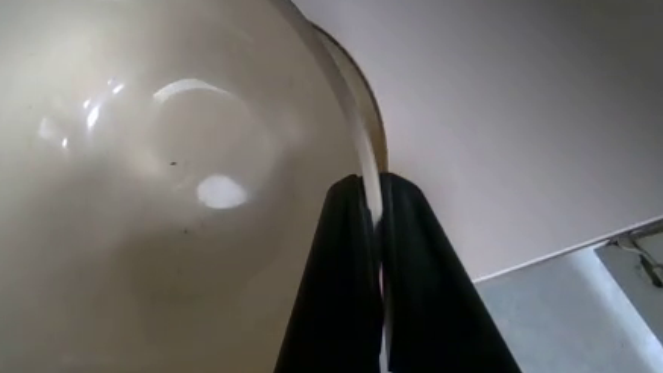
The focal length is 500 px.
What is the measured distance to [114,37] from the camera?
0.578 ft

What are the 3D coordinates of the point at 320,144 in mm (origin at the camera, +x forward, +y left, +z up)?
(164, 3, 14)

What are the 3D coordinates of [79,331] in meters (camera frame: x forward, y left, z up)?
(0.173, 0.089, -0.051)

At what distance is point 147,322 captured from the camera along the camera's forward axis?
18.0 cm

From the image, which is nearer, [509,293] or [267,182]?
[267,182]

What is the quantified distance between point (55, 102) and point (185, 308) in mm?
91

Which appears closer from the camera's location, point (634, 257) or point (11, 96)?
point (11, 96)

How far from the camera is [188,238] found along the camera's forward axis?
0.190 m

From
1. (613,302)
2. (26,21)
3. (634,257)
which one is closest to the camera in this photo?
(26,21)

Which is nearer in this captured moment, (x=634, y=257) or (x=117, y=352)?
(x=117, y=352)

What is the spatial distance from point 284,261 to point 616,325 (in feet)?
1.664

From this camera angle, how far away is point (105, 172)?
19.3 centimetres

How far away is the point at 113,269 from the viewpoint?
0.189 m

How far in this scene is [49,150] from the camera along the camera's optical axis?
18.7cm

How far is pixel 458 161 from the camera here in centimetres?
23.1

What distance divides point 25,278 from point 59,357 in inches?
1.28

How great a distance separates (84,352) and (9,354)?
0.073 ft

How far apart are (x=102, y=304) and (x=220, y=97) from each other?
88 mm

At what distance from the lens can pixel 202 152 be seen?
0.617ft

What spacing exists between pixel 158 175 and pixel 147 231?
0.022 meters

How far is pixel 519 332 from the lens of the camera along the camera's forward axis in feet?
1.852

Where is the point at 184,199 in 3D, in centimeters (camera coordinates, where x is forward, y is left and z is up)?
(19.0, 5.6, -0.5)

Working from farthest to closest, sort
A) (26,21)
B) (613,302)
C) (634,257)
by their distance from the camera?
(613,302)
(634,257)
(26,21)
